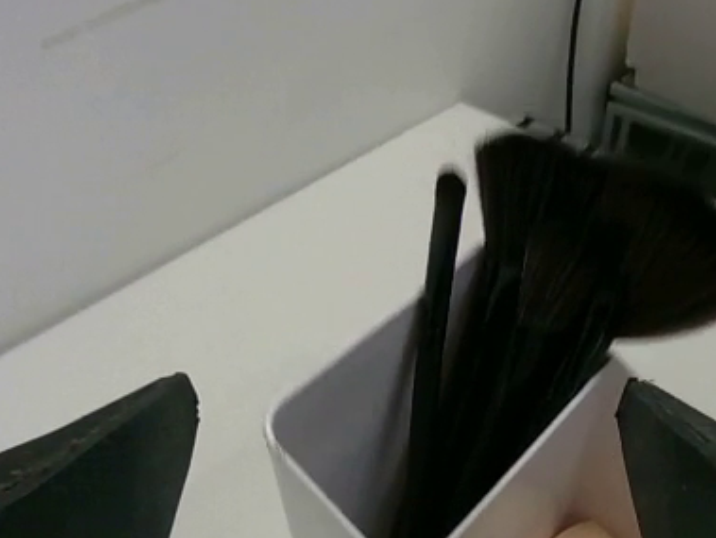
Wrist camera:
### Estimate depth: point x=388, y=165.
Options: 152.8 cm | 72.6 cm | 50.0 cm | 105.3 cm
50.0 cm

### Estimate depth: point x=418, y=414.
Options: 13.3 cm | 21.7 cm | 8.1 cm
21.7 cm

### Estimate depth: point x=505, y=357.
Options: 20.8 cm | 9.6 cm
20.8 cm

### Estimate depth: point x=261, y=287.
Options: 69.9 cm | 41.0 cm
41.0 cm

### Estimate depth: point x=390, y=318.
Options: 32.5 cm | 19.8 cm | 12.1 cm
19.8 cm

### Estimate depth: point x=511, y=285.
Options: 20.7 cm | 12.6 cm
20.7 cm

